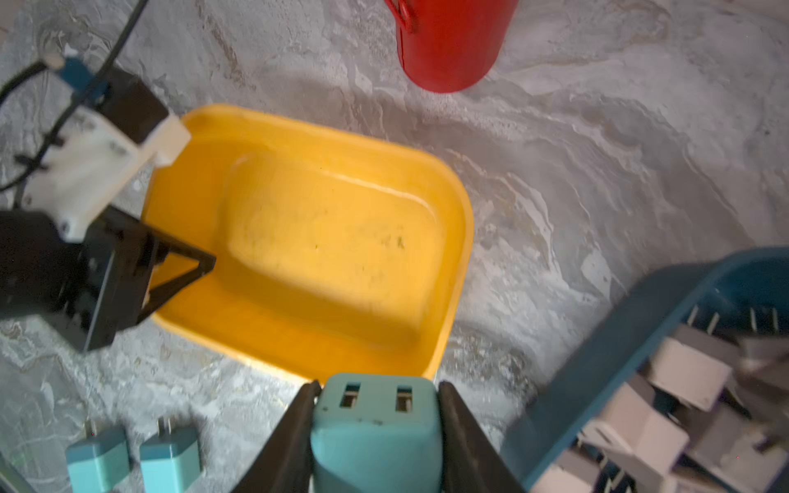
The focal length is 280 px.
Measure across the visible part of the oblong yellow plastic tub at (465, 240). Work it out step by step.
Physical size ~ 24.6 cm
Edges: (142, 212), (461, 289)
Apparent size = sqrt((461 - 142)**2 + (289 - 212)**2) = 328 px
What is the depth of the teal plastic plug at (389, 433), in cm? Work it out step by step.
Physical size ~ 3.5 cm
Edges: (310, 433), (442, 433)
Apparent size = 442 - 310 = 132 px
Depth = focal length * physical size / apparent size = 280 * 3.5 / 132 = 7.4 cm
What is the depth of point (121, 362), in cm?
28.9
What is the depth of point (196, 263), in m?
0.244
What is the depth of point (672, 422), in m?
0.184
